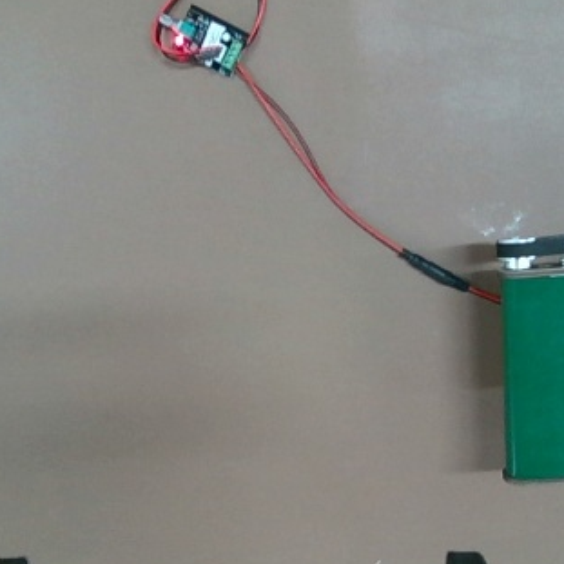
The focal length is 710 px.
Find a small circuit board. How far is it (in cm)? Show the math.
Pixel: (214, 38)
Opposite edges: (178, 25), (240, 56)
Size in pixels = sqrt((240 - 178)^2 + (56 - 25)^2) = 69 px
Actual size ≈ 5.1 cm
Distance from the camera = focal length * actual size / size in pixels = 710 * 5.1 / 69 = 52.5 cm
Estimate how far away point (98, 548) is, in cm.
61.0
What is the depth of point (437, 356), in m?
0.57
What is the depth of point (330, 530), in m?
0.60
